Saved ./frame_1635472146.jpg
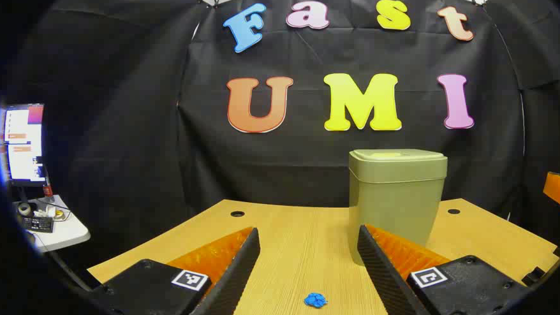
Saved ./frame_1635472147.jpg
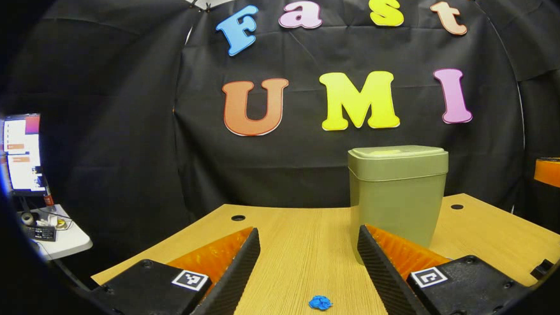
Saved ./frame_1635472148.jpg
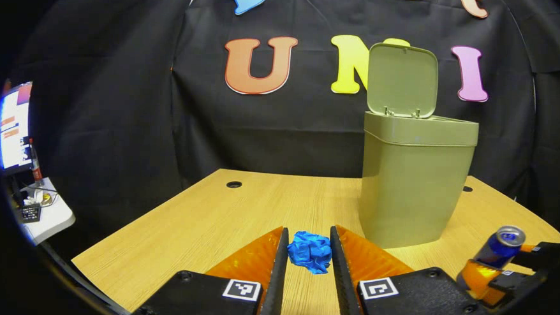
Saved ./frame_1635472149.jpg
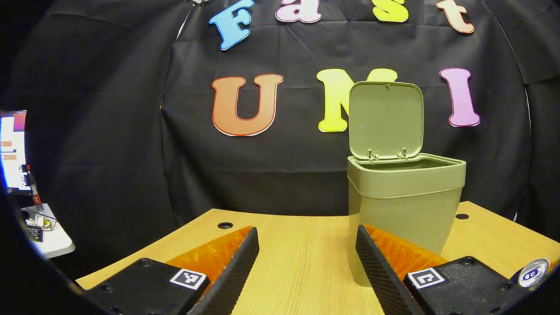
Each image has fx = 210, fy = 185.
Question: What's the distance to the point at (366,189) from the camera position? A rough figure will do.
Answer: approximately 255 mm

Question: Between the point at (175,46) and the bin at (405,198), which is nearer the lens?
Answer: the bin at (405,198)

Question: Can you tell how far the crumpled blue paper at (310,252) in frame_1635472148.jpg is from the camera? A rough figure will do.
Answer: approximately 116 mm

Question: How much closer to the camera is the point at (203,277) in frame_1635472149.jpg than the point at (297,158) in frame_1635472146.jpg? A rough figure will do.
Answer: 753 mm

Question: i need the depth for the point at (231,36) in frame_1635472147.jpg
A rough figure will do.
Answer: approximately 839 mm

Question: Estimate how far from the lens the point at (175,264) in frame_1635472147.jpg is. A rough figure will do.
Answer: approximately 88 mm

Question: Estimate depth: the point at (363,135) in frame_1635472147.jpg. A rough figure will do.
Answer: approximately 776 mm

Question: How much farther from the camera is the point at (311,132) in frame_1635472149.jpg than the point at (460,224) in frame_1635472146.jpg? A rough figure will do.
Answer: 327 mm

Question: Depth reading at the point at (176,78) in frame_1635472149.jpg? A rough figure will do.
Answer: approximately 792 mm

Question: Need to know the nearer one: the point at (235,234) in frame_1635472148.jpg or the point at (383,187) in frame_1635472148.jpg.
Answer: the point at (383,187) in frame_1635472148.jpg

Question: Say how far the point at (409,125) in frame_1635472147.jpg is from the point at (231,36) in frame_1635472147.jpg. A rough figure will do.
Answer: approximately 971 mm

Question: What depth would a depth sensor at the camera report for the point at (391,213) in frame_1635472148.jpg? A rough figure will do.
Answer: approximately 281 mm

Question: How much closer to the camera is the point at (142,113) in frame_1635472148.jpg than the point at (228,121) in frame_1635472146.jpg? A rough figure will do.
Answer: 215 mm

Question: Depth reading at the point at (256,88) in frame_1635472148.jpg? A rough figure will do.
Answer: approximately 736 mm

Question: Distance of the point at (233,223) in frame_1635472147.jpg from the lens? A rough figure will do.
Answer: approximately 641 mm

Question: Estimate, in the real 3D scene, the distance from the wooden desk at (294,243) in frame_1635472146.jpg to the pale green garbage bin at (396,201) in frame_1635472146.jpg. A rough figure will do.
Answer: approximately 298 mm

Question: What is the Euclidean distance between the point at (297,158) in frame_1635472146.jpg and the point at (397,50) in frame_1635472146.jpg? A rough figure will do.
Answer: approximately 738 mm

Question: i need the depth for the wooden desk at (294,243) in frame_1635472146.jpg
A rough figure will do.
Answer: approximately 491 mm

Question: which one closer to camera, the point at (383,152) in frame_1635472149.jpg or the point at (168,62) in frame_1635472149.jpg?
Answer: the point at (383,152) in frame_1635472149.jpg

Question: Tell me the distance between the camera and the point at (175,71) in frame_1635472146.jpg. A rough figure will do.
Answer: approximately 823 mm

